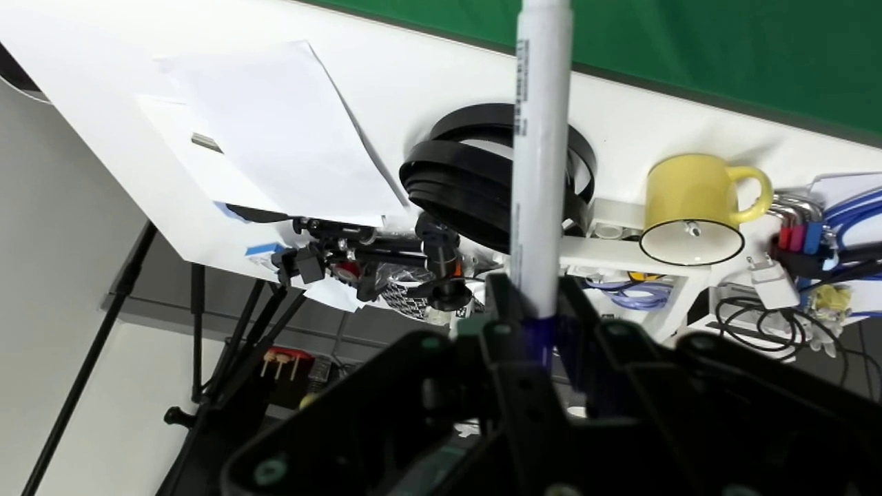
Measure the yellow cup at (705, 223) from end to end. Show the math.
Real size ~ 11.1 cm
Opposite edges: (700, 264), (714, 156)
Size in the image = sqrt((714 - 700)**2 + (264 - 156)**2) = 109 px
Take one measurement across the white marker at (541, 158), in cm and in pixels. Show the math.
Real size ~ 1.4 cm
Opposite edges: (514, 157), (565, 159)
Size in the image = sqrt((565 - 514)**2 + (159 - 157)**2) = 51 px
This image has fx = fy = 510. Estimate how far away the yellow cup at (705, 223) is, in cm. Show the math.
Depth = focal length * real size / size in the image = 510 * 11.1 / 109 = 51.9 cm
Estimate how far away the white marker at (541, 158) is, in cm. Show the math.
Depth = focal length * real size / size in the image = 510 * 1.4 / 51 = 14.0 cm
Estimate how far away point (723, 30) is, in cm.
36.4
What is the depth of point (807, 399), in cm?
10.0
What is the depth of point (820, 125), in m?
0.450
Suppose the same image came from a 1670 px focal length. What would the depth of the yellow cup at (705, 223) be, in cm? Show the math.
Depth = focal length * real size / size in the image = 1670 * 11.1 / 109 = 170.1 cm
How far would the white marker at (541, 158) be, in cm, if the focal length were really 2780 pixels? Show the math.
Depth = focal length * real size / size in the image = 2780 * 1.4 / 51 = 76.3 cm
